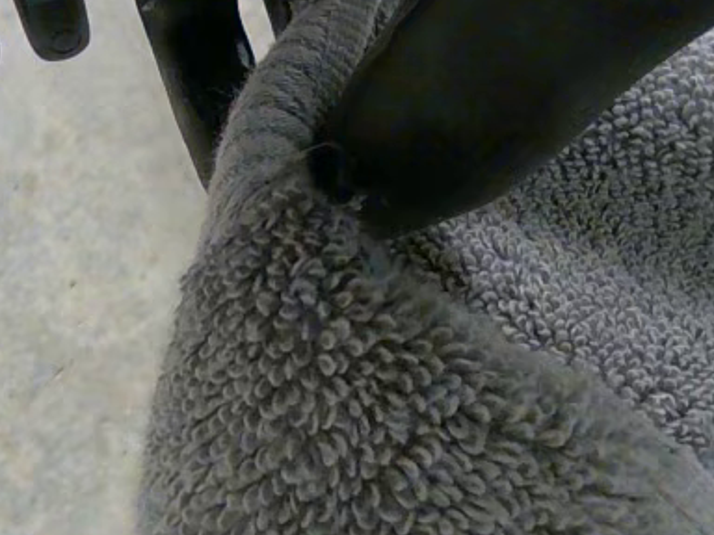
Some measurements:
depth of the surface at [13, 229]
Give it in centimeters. It's roughly 53.3 cm from the lens.
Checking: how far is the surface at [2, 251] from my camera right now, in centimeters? 52.7 cm from the camera.
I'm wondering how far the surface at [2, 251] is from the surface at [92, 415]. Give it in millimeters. ~143 mm
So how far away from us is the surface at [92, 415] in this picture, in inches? Roughly 21.4 in.
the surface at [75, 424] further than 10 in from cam Yes.
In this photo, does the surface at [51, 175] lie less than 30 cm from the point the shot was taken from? No.
